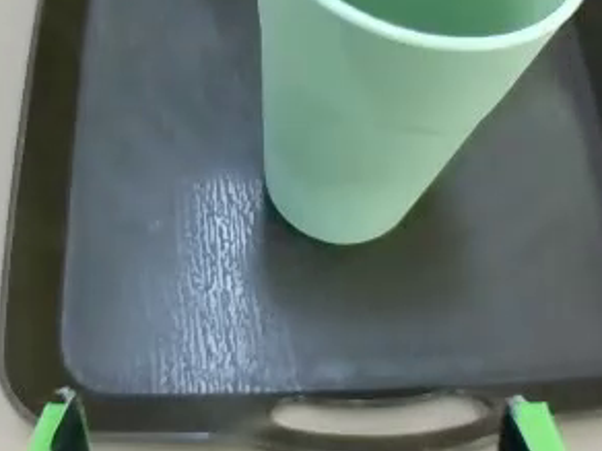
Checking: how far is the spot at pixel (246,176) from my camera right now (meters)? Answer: 0.321 meters.
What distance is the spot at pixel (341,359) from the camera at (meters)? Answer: 0.296 meters.
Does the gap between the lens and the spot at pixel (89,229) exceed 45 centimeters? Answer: Nope.
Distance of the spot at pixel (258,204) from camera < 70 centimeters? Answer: Yep.
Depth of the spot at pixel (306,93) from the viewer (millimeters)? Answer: 203 millimeters.
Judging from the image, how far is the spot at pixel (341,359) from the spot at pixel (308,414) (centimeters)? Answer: 2.8 centimeters.
